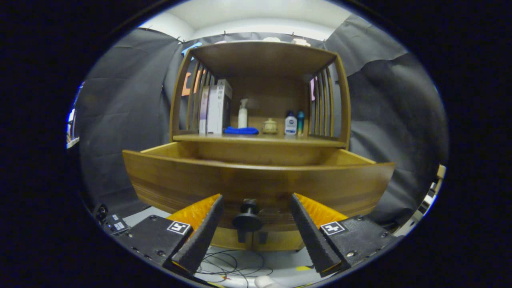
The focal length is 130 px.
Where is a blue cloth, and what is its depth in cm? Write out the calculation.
Location: (241, 131)
Edge pixels: (224, 130), (258, 132)
Size in pixels = √((258 − 224)² + (132 − 130)²) = 34 px
True size ≈ 14.4 cm
Depth = focal length × true size / size in pixels = 130 × 14.4 / 34 = 55.1 cm
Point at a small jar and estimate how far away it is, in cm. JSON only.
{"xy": [269, 126], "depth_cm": 59.0}
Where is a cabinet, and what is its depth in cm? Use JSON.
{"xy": [260, 64], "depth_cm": 46.6}
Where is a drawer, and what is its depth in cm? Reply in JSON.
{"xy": [260, 182], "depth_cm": 14.2}
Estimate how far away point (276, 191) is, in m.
0.144
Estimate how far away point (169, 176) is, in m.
0.144
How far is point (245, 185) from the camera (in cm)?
14.3
